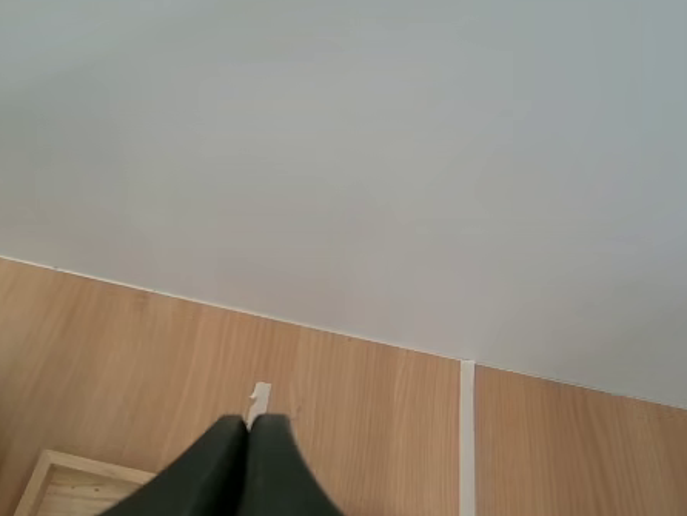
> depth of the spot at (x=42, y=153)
I'd estimate 0.375 metres.
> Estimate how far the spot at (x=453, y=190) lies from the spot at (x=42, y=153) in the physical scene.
I'd say 0.259 metres.
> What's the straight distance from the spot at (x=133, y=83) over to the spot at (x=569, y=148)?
0.236 metres or so.
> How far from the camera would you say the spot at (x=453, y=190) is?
0.356 metres or so.
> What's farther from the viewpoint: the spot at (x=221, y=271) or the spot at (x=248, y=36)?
My answer is the spot at (x=221, y=271).
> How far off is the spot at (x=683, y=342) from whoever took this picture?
The depth is 0.448 metres.
